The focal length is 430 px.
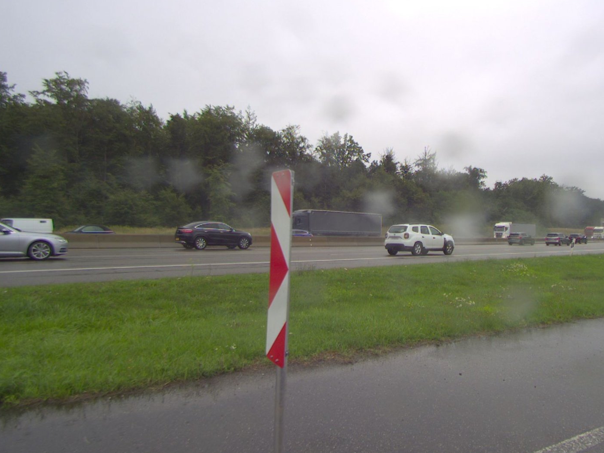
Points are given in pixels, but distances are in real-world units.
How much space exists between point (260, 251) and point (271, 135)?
0.60m

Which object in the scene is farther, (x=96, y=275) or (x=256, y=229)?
(x=96, y=275)

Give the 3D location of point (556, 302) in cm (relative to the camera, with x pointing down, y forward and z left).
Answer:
(135, 747, -471)

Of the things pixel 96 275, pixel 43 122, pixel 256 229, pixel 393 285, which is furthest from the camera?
pixel 43 122

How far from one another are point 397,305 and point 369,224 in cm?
5406

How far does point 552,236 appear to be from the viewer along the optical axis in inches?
1988

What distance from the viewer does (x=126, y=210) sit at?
6847cm

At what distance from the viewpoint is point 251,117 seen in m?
2.23

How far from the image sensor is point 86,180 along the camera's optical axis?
69.9m

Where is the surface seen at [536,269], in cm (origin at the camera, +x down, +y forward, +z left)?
(145, 1432, -826)

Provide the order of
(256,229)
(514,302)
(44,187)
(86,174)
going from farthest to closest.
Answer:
1. (86,174)
2. (44,187)
3. (514,302)
4. (256,229)

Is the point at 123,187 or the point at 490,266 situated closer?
the point at 490,266

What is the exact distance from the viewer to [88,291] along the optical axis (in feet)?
25.2

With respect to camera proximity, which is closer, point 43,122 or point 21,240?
point 21,240

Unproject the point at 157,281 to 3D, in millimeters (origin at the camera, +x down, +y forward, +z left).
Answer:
(1027, 8567, 2791)

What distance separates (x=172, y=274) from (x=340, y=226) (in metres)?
48.0

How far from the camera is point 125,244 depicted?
26.9 metres

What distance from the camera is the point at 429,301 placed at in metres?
8.48

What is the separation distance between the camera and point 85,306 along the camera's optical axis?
708 centimetres

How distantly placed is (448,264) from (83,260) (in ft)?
36.8

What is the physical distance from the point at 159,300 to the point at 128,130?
263ft

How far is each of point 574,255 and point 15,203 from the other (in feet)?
225

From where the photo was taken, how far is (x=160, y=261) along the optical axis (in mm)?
13068
